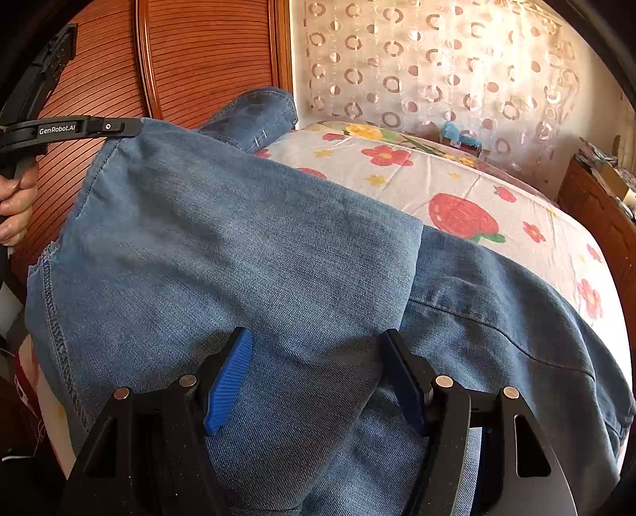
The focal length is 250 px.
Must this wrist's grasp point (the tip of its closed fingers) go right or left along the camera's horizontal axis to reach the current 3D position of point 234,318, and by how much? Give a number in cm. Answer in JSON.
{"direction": "left", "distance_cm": 4.2}

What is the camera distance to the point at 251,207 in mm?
165

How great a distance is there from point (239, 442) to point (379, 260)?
0.117 meters

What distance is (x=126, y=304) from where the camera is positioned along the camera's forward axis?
0.114m

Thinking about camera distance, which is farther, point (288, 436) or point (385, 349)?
point (385, 349)

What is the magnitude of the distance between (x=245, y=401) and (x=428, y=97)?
6.647 ft

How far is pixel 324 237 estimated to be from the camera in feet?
0.503

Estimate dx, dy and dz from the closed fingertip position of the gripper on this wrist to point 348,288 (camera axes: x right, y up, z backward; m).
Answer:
(0.015, 0.027, -0.004)

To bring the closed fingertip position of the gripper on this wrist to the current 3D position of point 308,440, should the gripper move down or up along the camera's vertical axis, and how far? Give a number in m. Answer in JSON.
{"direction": "down", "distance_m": 0.031}

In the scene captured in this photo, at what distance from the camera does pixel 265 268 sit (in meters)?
0.137

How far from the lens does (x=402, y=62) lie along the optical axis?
127.8cm

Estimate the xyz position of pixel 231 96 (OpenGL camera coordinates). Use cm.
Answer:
(-37.0, 75.1, -85.0)

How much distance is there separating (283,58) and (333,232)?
4.562 feet

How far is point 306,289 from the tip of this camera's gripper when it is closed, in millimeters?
28

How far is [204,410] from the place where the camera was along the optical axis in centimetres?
6.4

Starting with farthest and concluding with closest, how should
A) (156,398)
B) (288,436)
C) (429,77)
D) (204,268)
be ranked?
(429,77), (204,268), (288,436), (156,398)

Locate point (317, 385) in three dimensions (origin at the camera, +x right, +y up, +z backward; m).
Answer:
(0.000, -0.050, -0.104)

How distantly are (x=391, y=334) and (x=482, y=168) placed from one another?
1316mm

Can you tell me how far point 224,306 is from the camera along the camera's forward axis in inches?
4.86

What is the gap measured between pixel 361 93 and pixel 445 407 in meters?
2.133

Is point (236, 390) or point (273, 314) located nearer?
point (236, 390)

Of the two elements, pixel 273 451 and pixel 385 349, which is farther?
pixel 385 349

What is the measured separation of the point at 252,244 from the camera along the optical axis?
5.77 inches

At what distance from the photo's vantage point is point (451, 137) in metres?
1.431

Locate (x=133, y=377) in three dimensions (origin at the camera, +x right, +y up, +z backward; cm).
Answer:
(-9.0, -5.2, -9.1)

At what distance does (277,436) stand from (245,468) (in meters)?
0.020

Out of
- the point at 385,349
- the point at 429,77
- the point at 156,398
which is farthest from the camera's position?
the point at 429,77
